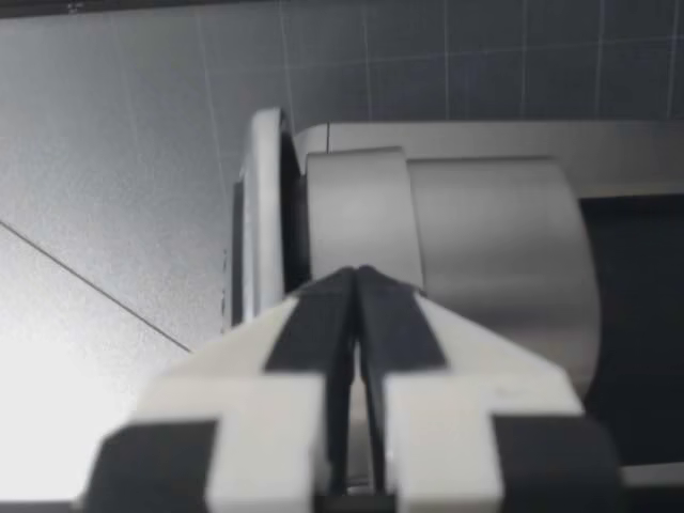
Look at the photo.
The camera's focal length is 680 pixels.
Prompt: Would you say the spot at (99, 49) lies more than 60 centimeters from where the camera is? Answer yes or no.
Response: No

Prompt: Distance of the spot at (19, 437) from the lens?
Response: 47.3 centimeters

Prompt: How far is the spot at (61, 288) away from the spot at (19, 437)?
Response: 11.8 centimeters

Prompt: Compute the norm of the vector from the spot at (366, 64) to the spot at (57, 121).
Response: 19.1 centimeters

